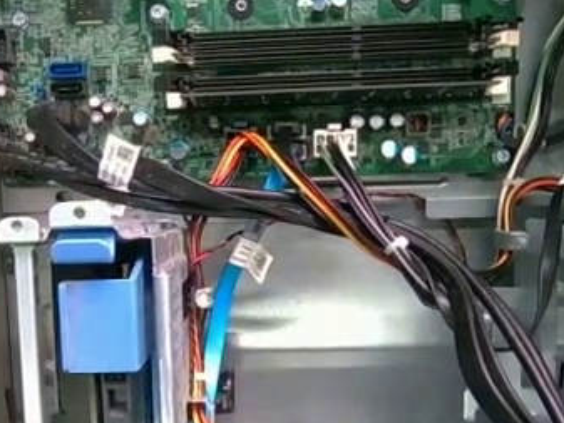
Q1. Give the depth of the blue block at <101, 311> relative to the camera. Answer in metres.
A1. Around 0.184 m.

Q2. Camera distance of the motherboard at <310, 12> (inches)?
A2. Around 12.0 in.

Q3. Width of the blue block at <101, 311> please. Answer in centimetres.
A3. Around 2.4 cm.

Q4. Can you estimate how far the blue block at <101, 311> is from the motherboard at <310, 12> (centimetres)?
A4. Around 19.6 cm.

